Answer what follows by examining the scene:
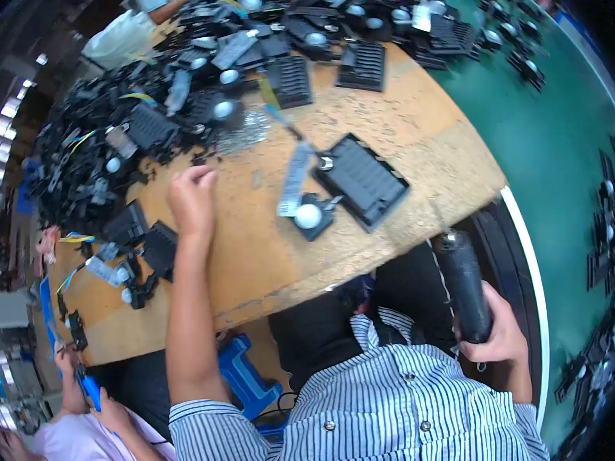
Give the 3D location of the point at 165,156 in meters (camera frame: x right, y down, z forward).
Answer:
(-0.249, -0.135, 0.351)

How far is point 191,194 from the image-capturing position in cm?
26.8

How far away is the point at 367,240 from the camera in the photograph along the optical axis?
270 millimetres

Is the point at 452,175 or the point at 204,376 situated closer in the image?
the point at 204,376

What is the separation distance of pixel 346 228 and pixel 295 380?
0.313 meters

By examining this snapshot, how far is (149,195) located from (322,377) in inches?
16.96

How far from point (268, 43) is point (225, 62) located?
0.253 ft

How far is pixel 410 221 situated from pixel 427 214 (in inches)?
0.91

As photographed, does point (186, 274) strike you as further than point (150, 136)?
No

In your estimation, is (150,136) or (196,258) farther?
(150,136)

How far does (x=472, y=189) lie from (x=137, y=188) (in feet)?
1.807

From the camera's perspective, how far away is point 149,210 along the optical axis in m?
0.353

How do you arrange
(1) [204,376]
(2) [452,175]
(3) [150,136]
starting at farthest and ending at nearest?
(3) [150,136] → (2) [452,175] → (1) [204,376]

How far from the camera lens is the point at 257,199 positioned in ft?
1.021

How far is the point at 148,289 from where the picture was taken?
29.9cm

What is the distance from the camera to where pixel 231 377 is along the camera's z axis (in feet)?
2.627

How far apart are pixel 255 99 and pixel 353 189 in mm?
219

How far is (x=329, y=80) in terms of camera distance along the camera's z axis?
0.996ft

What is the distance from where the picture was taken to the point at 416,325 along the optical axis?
33.2 cm

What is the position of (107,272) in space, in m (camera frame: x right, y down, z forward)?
(-0.343, 0.071, 0.294)

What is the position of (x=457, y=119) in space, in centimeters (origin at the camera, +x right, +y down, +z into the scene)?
(21.9, -15.8, 26.1)

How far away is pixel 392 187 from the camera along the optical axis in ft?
0.841

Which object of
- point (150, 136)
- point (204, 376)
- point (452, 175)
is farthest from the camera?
point (150, 136)
